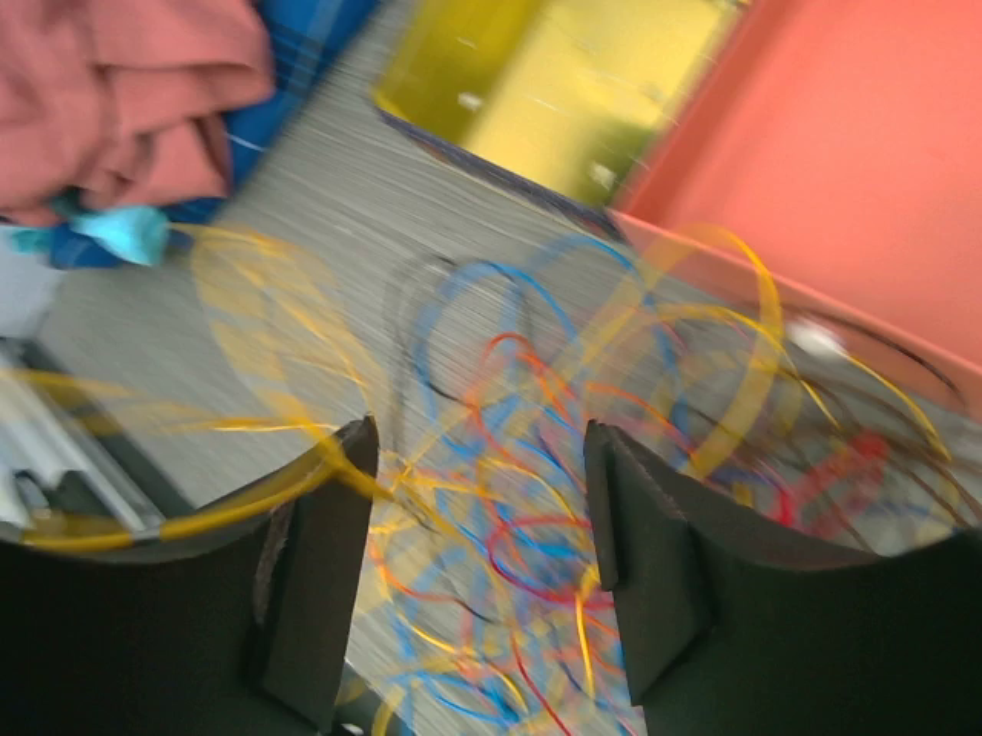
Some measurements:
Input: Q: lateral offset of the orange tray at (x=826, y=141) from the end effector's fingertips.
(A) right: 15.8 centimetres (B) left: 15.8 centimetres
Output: A
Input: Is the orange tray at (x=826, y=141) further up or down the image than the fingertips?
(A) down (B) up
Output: B
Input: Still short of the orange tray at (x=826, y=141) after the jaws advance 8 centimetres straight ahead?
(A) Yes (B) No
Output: A
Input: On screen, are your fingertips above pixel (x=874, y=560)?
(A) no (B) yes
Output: B
